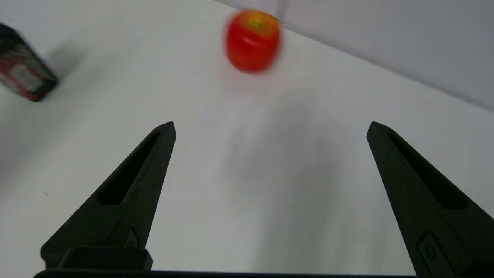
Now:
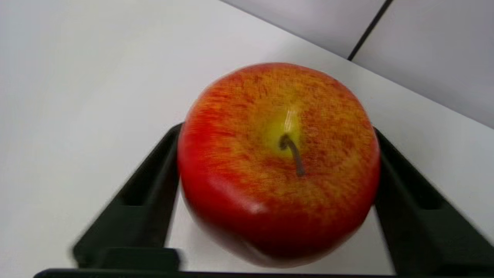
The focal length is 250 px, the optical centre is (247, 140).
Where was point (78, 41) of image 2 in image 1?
[149, 23]
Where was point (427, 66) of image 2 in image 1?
[306, 34]
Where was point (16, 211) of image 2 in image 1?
[138, 79]
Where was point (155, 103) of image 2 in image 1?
[188, 46]
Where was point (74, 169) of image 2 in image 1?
[158, 67]
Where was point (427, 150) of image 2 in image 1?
[305, 64]
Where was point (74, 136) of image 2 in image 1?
[155, 57]
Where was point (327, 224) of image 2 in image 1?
[251, 46]
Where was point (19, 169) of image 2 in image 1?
[135, 67]
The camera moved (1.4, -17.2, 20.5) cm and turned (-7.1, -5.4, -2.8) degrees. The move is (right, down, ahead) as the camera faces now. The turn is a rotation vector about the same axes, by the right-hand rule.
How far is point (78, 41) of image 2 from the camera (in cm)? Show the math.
Same point in image 1: (149, 23)
Lens distortion: small
Corrected for the turn = (149, 23) rotated by (7.1, 5.4, 2.8) degrees = (176, -17)
Parallax in x = 176 - 78 = 98 px
Pixels from centre = 176 - 247 = -71 px
Depth = (focal length * move right - pixels from centre * move ahead) / parallax = (250 * 1.4 - (-71) * 20.5) / 98 = (350 - (-1455.5)) / 98 = 1805.5 / 98 = 18.4 cm
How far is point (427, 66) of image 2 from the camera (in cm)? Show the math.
Same point in image 1: (306, 34)
Lens distortion: small
Corrected for the turn = (306, 34) rotated by (7.1, 5.4, 2.8) degrees = (343, -5)
Parallax in x = 343 - 427 = -84 px
Pixels from centre = 343 - 247 = 96 px
Depth = (focal length * move right - pixels from centre * move ahead) / parallax = (250 * 1.4 - 96 * 20.5) / (-84) = (350 - 1968) / (-84) = -1618 / (-84) = 19.3 cm
